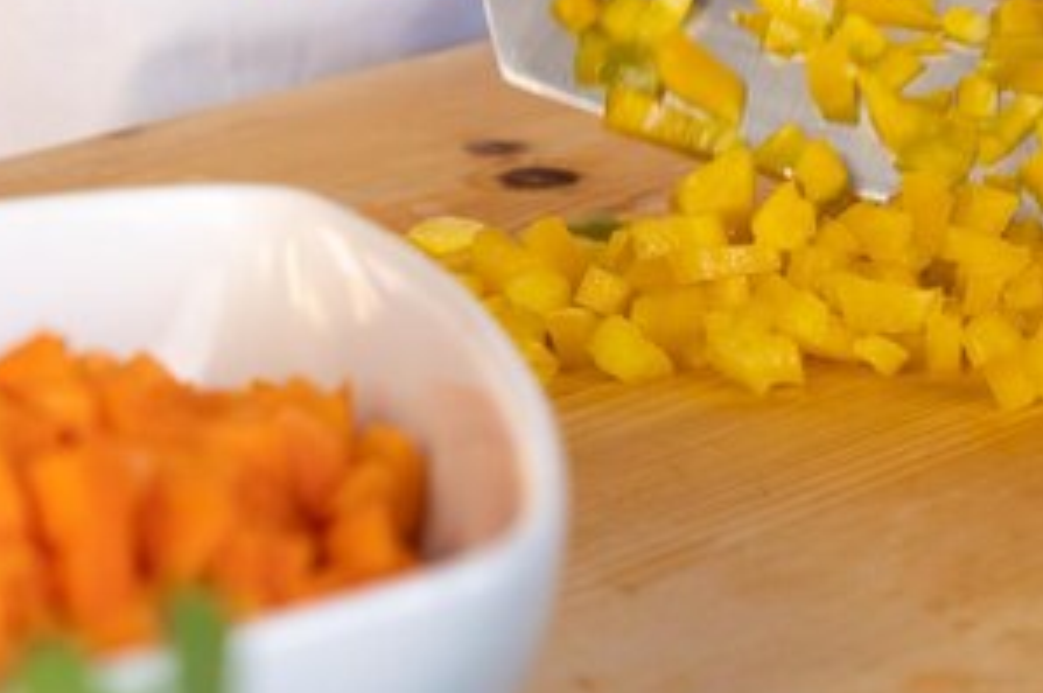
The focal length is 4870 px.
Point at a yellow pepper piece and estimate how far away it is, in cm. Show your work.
Location: (666, 124)
Edges: (607, 103), (733, 141)
Size in the image = sqrt((733 - 607)^2 + (141 - 103)^2) = 132 px
Actual size: about 2.2 cm
Distance = focal length * actual size / size in the image = 4870 * 2.2 / 132 = 81.2 cm
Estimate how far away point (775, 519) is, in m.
0.72
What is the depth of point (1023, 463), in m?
0.74
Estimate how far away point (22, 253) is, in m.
0.69
